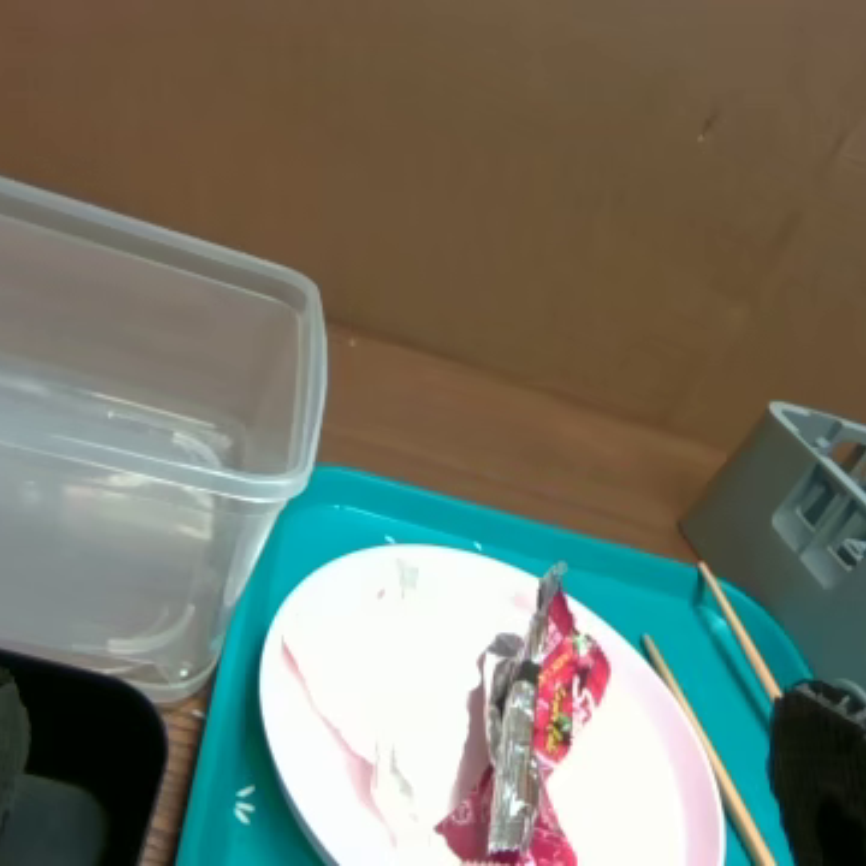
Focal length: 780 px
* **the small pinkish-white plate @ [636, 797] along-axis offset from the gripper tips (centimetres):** 14.4
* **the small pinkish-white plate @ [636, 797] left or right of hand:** right
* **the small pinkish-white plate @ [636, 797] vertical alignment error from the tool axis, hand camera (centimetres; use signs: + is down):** +19.4
